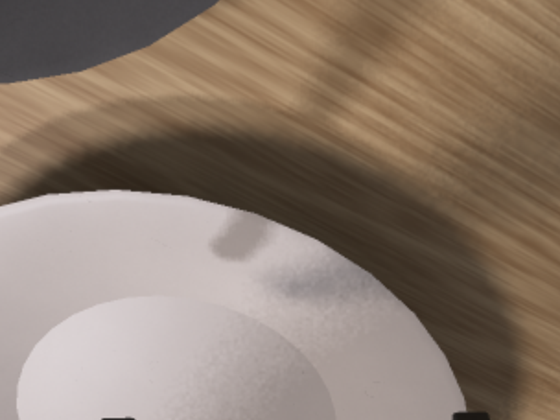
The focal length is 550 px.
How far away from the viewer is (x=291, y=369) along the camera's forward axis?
0.177 meters

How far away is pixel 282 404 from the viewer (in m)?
0.184

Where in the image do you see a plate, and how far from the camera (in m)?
(210, 371), 0.180 m

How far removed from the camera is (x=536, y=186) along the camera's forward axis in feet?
0.492

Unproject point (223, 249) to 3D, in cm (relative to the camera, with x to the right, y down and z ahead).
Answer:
(-1.5, 1.1, 14.8)

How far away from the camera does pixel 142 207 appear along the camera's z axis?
138 millimetres

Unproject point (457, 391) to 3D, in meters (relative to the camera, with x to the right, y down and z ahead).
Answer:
(0.052, 0.053, 0.153)

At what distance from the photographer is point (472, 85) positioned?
141 mm

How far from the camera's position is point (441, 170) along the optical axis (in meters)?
0.150

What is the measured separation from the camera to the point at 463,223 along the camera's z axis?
15.6cm

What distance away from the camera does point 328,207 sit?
158mm
